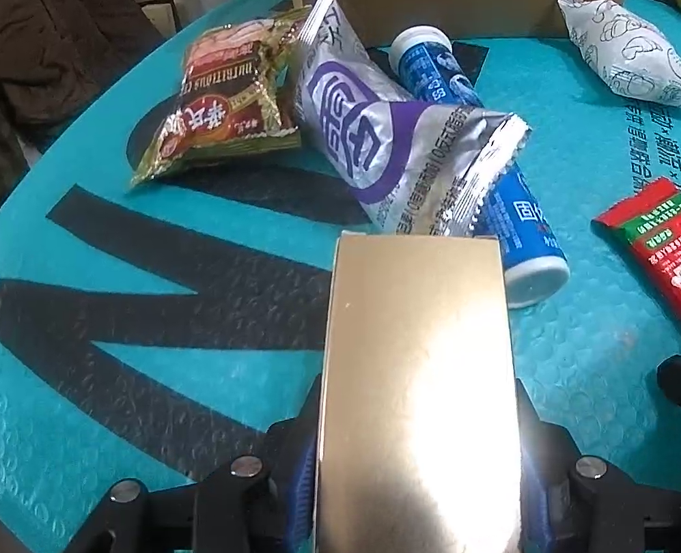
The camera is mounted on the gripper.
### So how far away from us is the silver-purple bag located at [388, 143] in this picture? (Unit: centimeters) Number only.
12.2

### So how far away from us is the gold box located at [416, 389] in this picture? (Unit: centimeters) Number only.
9.1

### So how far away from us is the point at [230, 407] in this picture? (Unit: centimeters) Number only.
12.7

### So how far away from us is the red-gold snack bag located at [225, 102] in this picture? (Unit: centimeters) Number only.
16.7

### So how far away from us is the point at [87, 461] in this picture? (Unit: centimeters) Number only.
11.8

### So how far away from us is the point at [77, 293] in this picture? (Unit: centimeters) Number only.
15.3

